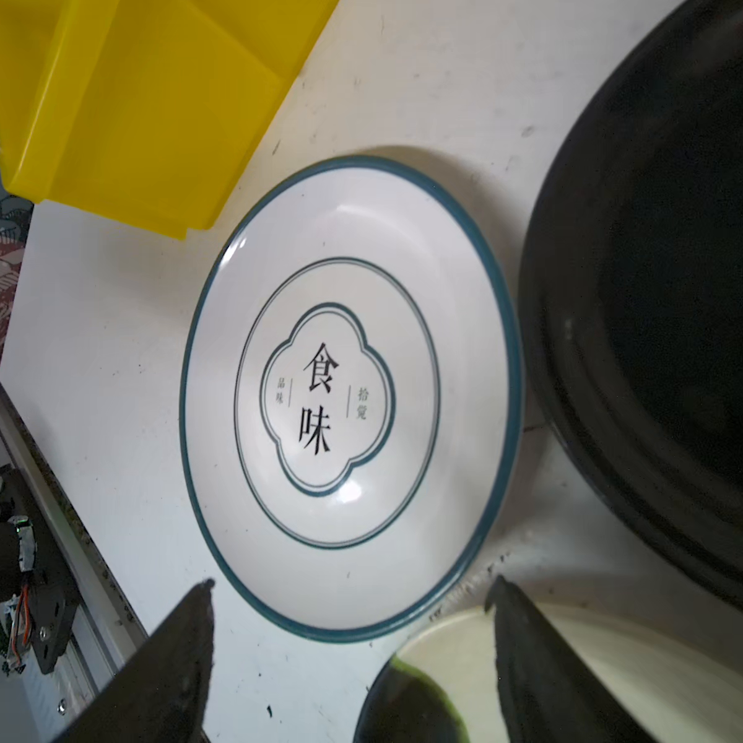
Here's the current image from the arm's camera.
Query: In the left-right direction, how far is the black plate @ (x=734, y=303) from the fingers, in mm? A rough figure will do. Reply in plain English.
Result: The left/right gap between the gripper fingers and the black plate @ (x=734, y=303) measures 95 mm right.
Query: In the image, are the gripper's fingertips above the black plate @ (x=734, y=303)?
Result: No.
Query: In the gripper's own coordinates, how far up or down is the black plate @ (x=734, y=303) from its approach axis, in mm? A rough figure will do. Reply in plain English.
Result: The up/down offset of the black plate @ (x=734, y=303) from the tool axis, in the end effector's frame, is 54 mm up.
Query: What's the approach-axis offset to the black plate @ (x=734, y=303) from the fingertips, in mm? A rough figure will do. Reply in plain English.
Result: The forward distance from the fingertips along the gripper's axis to the black plate @ (x=734, y=303) is 39 mm.
